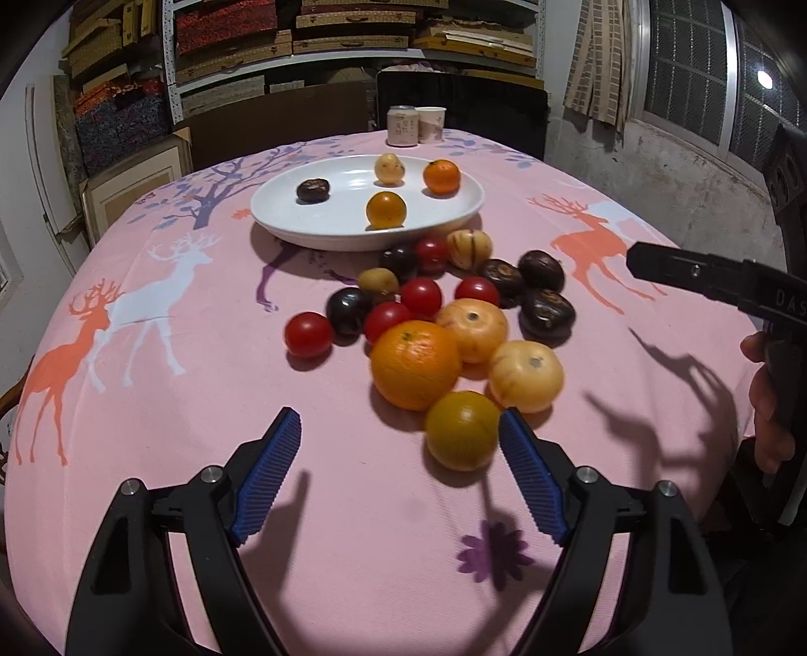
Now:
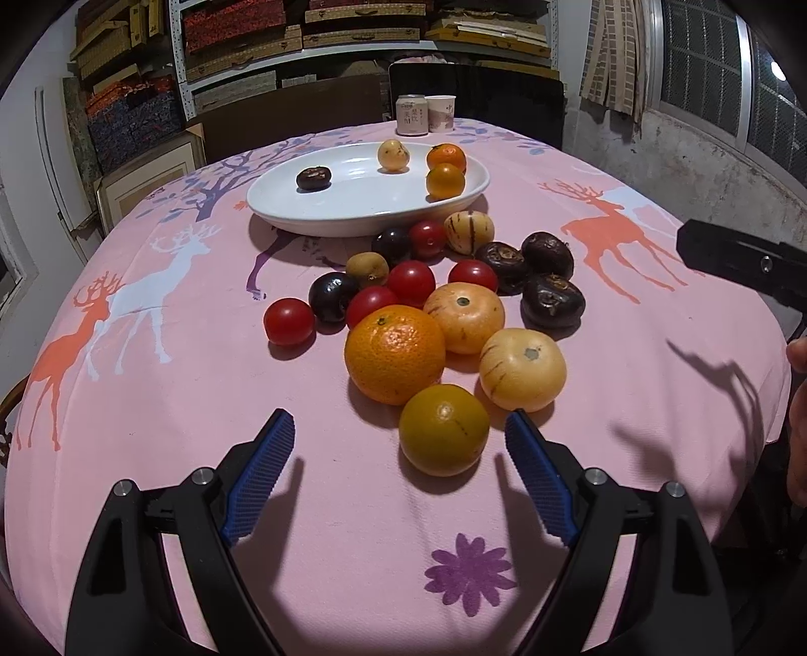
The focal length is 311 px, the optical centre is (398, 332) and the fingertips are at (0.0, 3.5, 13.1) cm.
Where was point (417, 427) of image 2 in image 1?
[443, 428]
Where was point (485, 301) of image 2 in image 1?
[492, 316]
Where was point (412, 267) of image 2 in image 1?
[422, 284]
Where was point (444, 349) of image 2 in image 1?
[459, 360]
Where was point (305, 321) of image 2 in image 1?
[324, 334]
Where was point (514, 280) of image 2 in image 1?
[512, 295]
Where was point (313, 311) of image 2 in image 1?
[332, 325]
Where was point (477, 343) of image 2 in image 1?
[486, 353]
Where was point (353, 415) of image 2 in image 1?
[377, 421]
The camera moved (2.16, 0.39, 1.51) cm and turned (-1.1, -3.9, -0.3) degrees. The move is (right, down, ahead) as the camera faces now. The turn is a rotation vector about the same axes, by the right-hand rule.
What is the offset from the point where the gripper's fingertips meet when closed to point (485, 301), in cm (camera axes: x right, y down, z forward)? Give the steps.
In image 1: (492, 316)
Lens distortion: small
With the camera's turn undone = (492, 316) rotated by (1.1, 3.9, 0.3) degrees = (516, 310)
Disparity in x = 516 - 485 = 31 px
Pixels from centre = 516 - 398 = 118 px
Depth = (focal length × move right - pixels from centre × move ahead) / disparity = (311 × 2.16 - 118 × 1.51) / 31 = (671.76 - 178.18) / 31 = 493.58 / 31 = 15.9 cm
Right of the camera ≈ 4.6 cm
Down from the camera ≈ -1.7 cm
Offset = (right, down, depth) - fingertips = (4.6, -1.7, 15.9) - (0.0, 3.5, 13.1) = (4.6, -5.2, 2.8) cm
If I closed now, would that point be between the fingertips? no
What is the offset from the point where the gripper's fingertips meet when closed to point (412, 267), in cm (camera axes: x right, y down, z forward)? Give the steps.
In image 1: (422, 284)
Lens distortion: small
With the camera's turn undone = (422, 284) rotated by (1.1, 3.9, 0.3) degrees = (444, 278)
Disparity in x = 444 - 412 = 32 px
Pixels from centre = 444 - 398 = 46 px
Depth = (focal length × move right - pixels from centre × move ahead) / disparity = (311 × 2.16 - 46 × 1.51) / 32 = (671.76 - 69.46) / 32 = 602.3 / 32 = 18.8 cm
Right of the camera = (x - centre x) × depth / focal length = (412 - 398) × 18.8 / 311 = 0.8 cm
Down from the camera = (y - centre y) × depth / focal length = (267 - 332) × 18.8 / 311 = -3.9 cm
Offset = (right, down, depth) - fingertips = (0.8, -3.9, 18.8) - (0.0, 3.5, 13.1) = (0.8, -7.4, 5.7) cm
If I closed now, would that point be between the fingertips? no
